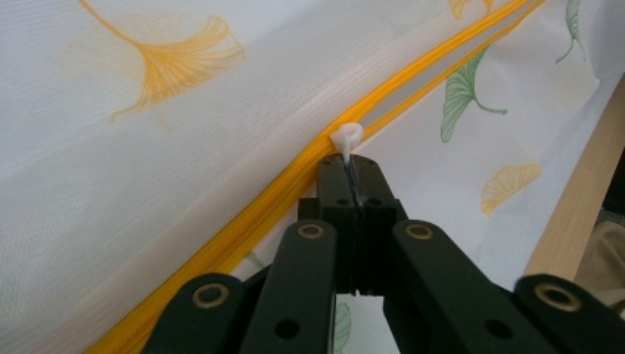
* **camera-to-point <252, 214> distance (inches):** 4.2
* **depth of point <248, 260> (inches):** 4.0
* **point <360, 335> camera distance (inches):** 5.1
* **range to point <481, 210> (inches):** 6.9
